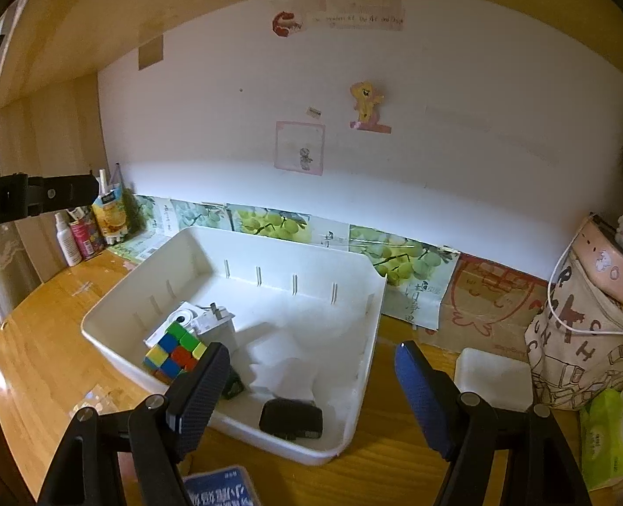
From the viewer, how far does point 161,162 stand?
20.14 inches

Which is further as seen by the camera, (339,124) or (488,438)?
(339,124)

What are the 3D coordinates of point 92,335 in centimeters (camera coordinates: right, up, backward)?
(-25.2, -8.8, -22.3)

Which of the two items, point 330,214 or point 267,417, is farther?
point 330,214

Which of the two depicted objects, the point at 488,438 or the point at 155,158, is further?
the point at 155,158

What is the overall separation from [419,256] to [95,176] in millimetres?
698

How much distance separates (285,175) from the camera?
1.303ft

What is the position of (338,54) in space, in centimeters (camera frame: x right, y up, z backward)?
(3.2, 24.4, -26.3)

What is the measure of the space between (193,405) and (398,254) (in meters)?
0.329

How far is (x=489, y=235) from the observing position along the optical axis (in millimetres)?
291

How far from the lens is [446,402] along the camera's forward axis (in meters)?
0.070

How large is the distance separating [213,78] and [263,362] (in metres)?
0.431

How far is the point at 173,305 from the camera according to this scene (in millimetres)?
348

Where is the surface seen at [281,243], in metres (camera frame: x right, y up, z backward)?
(-0.039, 0.013, -0.360)

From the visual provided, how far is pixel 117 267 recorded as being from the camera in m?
0.435

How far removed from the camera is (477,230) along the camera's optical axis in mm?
298

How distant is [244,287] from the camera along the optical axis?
0.394 m

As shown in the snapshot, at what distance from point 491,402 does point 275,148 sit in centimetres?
44.0

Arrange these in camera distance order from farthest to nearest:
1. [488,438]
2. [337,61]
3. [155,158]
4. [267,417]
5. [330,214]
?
[155,158], [330,214], [337,61], [267,417], [488,438]

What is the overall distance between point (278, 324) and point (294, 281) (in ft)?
0.228

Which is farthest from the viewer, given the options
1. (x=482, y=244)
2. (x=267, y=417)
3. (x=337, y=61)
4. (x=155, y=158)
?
(x=155, y=158)

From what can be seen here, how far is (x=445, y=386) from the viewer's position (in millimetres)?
77

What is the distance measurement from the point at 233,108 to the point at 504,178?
393 mm
